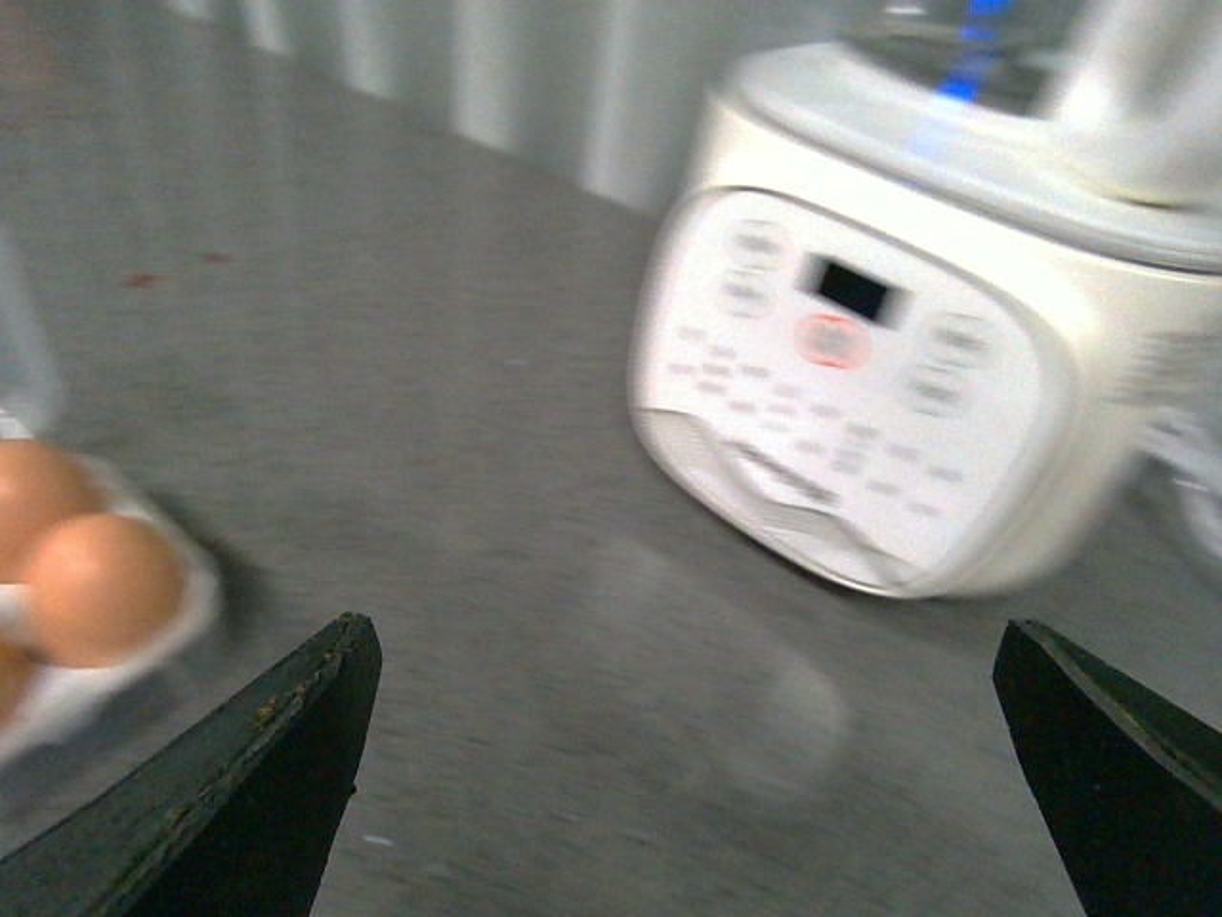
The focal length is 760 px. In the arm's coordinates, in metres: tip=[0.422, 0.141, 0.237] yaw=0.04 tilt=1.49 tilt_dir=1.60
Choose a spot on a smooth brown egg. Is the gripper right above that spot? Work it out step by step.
Smooth brown egg: pixel (20, 669)
Going straight down, the gripper lands: below the picture
Offset right in the picture ~ -0.160 m
Offset up in the picture ~ 0.072 m
Picture right, in the arm's axes = (cos(yaw), sin(yaw)) = (cos(0.04), sin(0.04)) = (0.999, 0.040)
Picture up, in the arm's axes = (-sin(yaw), cos(yaw)) = (-0.040, 0.999)
Move = offset right * picture right + offset up * picture up = -0.160 * (0.999, 0.040) + 0.072 * (-0.040, 0.999) = (-0.163, 0.066) m
Goal = tip + move = (0.422, 0.141) + (-0.163, 0.066) = (0.259, 0.207) m
Distance to move = sqrt((-0.163)**2 + 0.066**2) = 0.176 m
Lined up (within 0.02 m)? 0.176 >= 0.02, so no
